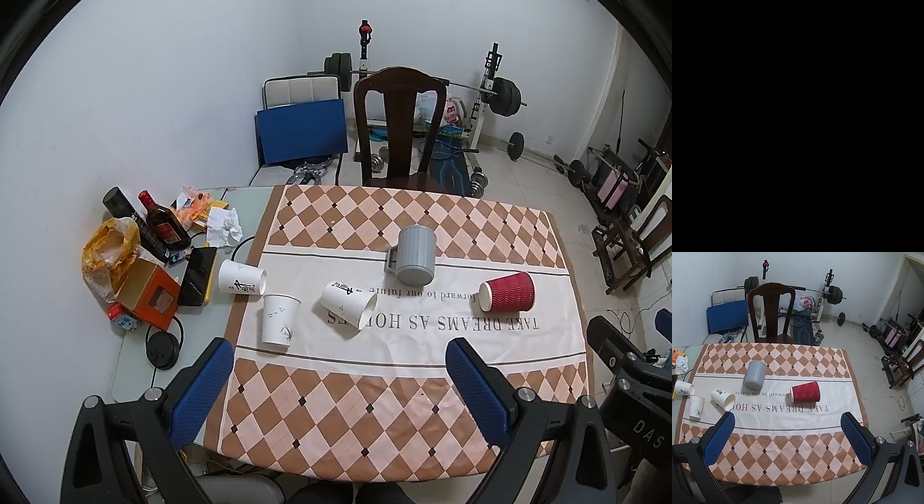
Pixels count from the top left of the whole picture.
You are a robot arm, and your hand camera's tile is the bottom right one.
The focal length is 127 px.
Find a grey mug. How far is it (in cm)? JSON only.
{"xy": [755, 375], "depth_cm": 48.1}
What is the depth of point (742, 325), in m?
1.196
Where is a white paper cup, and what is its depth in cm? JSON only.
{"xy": [723, 399], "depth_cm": 42.0}
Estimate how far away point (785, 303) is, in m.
2.016
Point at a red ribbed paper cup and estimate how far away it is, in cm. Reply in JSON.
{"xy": [805, 392], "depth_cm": 47.3}
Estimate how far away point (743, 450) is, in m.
0.386
